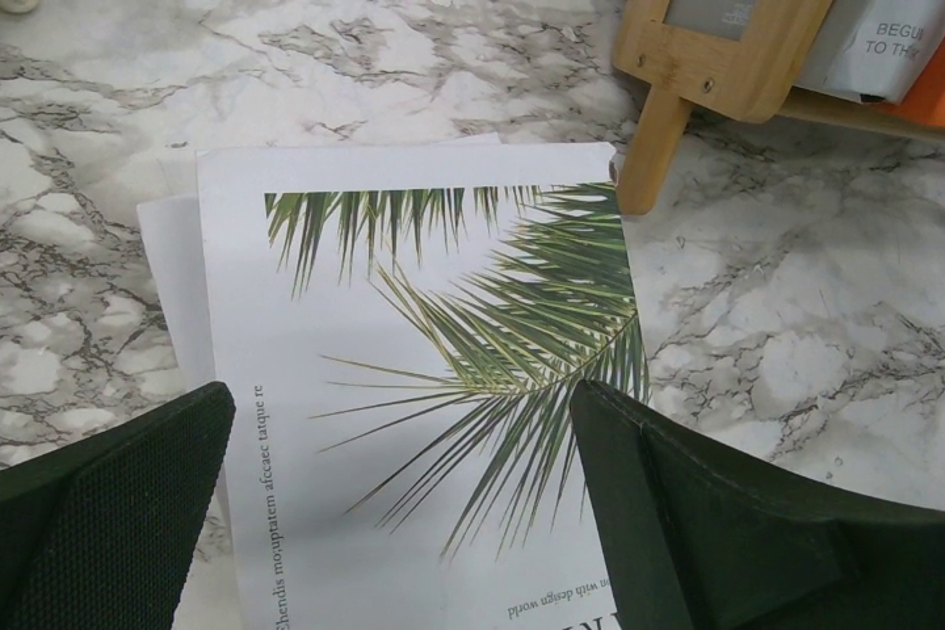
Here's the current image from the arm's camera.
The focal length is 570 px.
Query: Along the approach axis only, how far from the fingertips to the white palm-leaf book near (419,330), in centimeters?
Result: 6 centimeters
